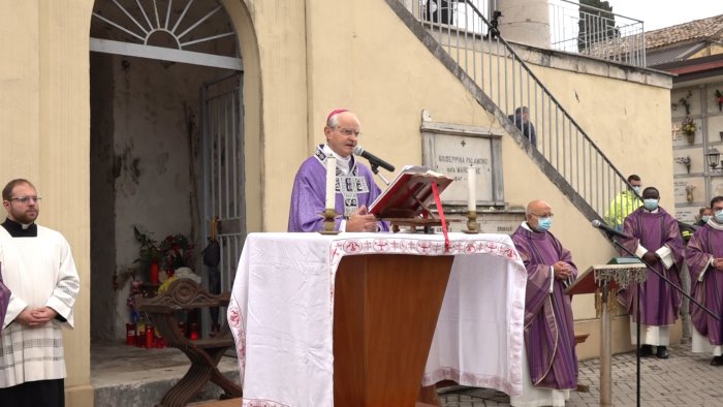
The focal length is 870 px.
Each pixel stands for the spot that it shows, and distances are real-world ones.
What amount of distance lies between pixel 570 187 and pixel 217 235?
441 cm

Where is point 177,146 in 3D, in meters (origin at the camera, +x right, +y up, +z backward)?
(-2.39, 0.74, -11.29)

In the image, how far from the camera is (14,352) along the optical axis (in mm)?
6129

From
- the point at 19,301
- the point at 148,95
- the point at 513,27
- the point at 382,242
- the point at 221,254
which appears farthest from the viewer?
the point at 513,27

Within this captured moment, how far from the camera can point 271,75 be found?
8367mm

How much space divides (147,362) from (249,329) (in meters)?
3.91

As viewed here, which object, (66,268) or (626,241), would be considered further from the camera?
(626,241)

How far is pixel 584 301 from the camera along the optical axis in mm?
10758

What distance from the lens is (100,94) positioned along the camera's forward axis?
1100 cm

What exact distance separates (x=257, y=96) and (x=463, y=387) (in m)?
3.63

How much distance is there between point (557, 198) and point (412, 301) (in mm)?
6168

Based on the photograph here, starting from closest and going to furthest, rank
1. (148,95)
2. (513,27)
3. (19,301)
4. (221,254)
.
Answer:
1. (19,301)
2. (221,254)
3. (148,95)
4. (513,27)

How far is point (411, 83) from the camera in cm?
940

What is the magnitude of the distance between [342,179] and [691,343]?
8521 millimetres

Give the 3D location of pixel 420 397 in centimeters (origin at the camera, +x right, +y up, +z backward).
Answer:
(40, -130, -582)

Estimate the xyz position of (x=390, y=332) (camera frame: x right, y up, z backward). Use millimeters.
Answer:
(161, -701, -4742)

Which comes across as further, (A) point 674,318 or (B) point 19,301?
(A) point 674,318

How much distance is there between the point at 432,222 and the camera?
4777mm

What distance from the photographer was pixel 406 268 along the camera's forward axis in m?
4.75

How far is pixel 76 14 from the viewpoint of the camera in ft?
23.5

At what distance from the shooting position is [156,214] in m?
11.1

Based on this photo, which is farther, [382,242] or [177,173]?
[177,173]

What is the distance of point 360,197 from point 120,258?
5928 millimetres
